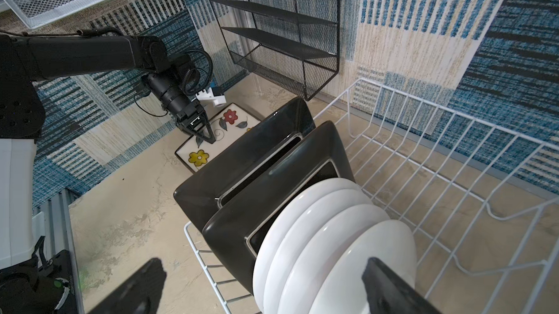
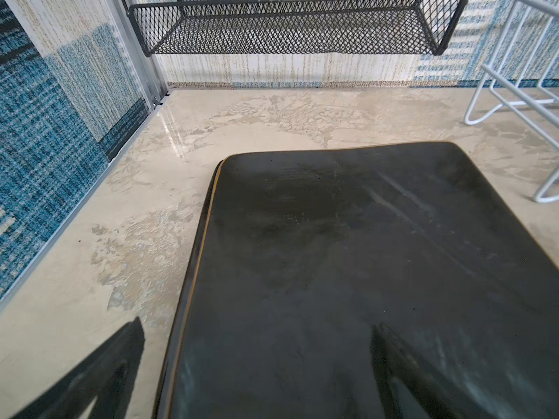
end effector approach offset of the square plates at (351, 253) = 5.6 centimeters.
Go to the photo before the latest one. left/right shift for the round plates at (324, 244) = 6.0 centimeters to the right.
